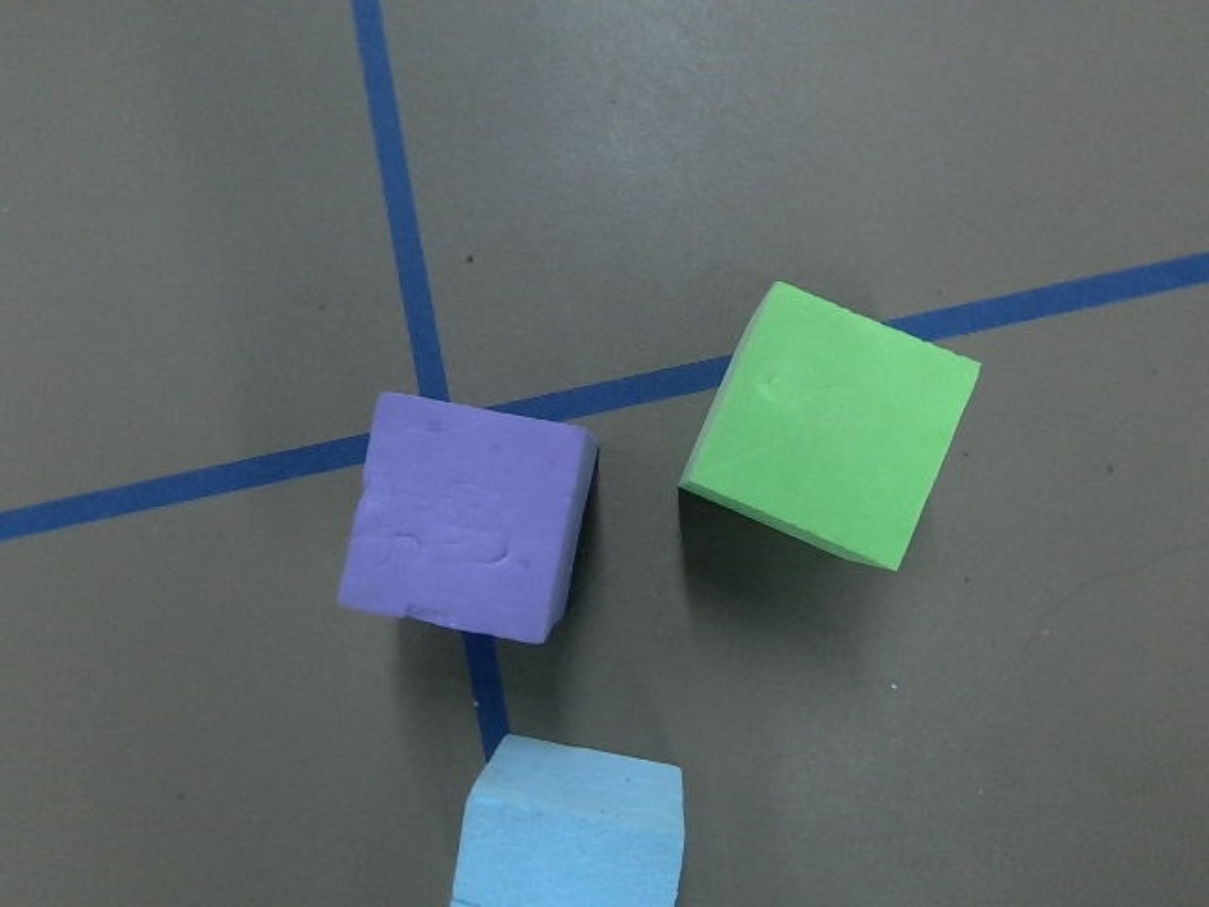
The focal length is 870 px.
### I need the width of the green cube.
(1) 91 mm
(2) 152 mm
(3) 54 mm
3

### camera to the green cube distance pls
(1) 206 mm
(2) 388 mm
(3) 730 mm
(4) 109 mm
1

